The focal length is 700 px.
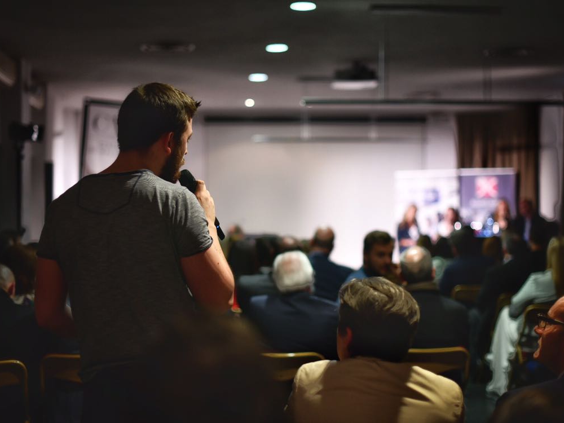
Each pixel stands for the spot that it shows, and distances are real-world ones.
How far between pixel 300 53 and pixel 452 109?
5.57 metres

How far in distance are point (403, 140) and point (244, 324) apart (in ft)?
42.9

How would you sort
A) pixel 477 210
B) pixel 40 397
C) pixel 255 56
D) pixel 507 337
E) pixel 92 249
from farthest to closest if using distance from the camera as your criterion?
pixel 477 210 > pixel 255 56 > pixel 507 337 > pixel 40 397 > pixel 92 249

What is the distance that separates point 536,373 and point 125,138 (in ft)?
10.8

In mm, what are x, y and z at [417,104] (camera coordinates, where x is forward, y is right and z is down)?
(6848, 1318, -1043)

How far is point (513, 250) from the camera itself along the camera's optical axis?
5371mm

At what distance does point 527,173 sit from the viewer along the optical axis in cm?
1235

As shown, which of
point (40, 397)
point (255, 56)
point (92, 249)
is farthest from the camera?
point (255, 56)

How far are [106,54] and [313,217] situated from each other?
6580mm

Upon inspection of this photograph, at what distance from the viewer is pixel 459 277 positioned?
5793 mm

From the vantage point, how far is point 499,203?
35.4 ft

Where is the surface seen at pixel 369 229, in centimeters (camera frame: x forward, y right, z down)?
(1365, 171, 35)

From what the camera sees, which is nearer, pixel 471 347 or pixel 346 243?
pixel 471 347

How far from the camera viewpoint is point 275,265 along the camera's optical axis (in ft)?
11.9

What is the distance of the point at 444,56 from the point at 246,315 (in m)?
5.34

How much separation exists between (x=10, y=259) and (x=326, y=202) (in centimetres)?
1039

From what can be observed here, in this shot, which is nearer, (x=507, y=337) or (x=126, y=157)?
(x=126, y=157)

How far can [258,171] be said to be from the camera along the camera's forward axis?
13.4 meters

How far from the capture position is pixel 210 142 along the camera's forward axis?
43.8 feet

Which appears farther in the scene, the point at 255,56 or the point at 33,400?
the point at 255,56

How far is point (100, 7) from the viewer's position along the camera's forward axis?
5.73 metres

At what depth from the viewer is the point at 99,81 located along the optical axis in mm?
9537

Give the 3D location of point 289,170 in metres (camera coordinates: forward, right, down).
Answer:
(13.48, 0.15, -0.78)
